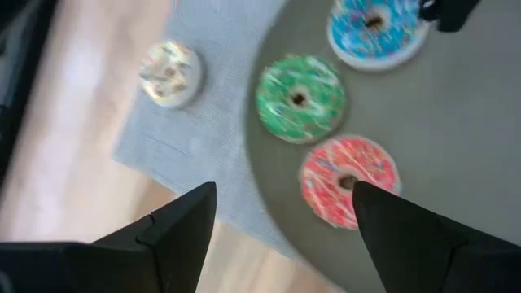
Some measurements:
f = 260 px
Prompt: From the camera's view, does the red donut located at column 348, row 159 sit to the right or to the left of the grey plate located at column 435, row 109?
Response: Left.

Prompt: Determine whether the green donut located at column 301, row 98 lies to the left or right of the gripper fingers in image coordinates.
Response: Right.

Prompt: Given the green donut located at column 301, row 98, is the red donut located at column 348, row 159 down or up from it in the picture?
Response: Down.

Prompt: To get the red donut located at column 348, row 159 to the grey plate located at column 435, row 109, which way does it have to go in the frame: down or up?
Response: Up.

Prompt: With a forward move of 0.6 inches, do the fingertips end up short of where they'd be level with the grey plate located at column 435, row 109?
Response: Yes.

